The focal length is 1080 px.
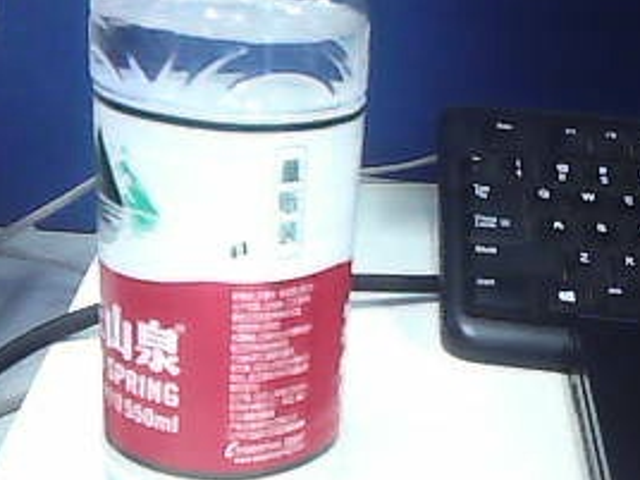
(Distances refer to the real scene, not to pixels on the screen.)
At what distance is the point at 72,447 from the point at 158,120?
0.464 ft

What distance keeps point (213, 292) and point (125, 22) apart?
6.0cm

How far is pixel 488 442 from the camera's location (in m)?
0.352

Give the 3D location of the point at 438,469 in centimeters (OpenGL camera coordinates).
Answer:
(3.7, -7.2, -33.5)

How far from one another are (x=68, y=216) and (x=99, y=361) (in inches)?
9.74

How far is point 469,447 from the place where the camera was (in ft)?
1.142

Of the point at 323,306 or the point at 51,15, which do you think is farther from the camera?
the point at 51,15

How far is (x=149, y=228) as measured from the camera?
0.243 meters

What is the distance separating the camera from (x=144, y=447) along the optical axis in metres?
0.268

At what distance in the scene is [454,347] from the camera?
40.7cm

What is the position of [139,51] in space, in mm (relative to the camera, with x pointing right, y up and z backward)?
(-37, 39, -229)

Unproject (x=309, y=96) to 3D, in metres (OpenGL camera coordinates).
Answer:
(-0.002, 0.030, -0.232)

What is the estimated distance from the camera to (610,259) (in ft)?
1.419

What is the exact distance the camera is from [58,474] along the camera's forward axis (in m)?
0.323

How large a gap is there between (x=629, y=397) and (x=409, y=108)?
29.7 centimetres

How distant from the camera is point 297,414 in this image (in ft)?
0.873

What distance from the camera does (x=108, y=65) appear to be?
0.775ft

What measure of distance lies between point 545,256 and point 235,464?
20.7cm

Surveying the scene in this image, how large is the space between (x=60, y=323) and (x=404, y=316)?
0.131 meters
